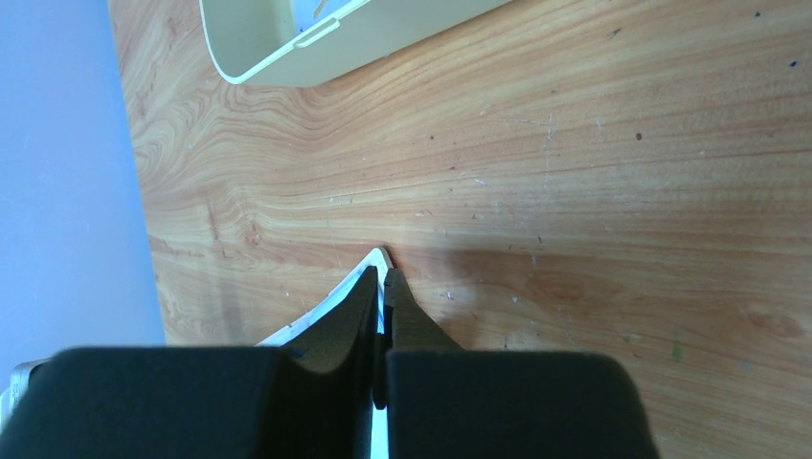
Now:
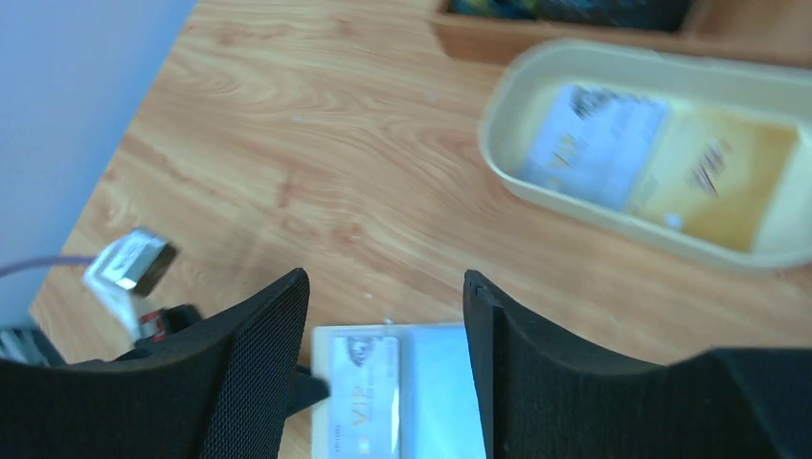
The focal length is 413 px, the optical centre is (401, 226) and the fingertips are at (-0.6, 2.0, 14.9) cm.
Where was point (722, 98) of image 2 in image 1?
out of view
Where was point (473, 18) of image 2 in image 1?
out of view
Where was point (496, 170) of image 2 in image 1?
[231, 78]
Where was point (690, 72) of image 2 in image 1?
out of view
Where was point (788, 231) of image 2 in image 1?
out of view
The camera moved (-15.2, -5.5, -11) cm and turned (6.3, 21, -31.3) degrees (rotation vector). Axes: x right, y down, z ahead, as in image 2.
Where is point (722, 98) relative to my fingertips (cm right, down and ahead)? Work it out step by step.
Same point in image 1: out of view, so can't triangulate
Depth: about 24.2 cm
Right of the camera: about 19.1 cm
Down from the camera: about -7.6 cm
Offset = (right, down, depth) - fingertips = (19.1, -7.6, 24.2) - (-0.6, 2.0, 14.9) = (19.7, -9.6, 9.3) cm
Between the fingers? no
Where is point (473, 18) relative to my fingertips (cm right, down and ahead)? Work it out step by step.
Same point in image 1: out of view, so can't triangulate
Depth: about 29.6 cm
Right of the camera: about 5.2 cm
Down from the camera: about -15.1 cm
Offset = (right, down, depth) - fingertips = (5.2, -15.1, 29.6) - (-0.6, 2.0, 14.9) = (5.8, -17.1, 14.7) cm
Between the fingers? no
